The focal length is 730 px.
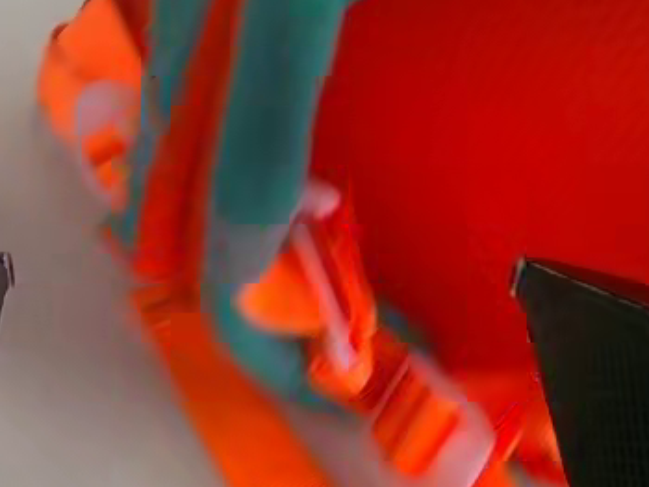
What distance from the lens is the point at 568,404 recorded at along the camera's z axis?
9.5cm

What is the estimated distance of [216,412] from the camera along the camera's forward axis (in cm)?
19.2

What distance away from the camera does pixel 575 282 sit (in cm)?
9.4

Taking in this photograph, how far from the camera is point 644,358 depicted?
0.078 metres

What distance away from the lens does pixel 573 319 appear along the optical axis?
93mm

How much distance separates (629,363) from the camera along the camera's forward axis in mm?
80

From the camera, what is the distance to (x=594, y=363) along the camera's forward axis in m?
0.087

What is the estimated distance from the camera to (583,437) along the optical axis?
9.0 centimetres
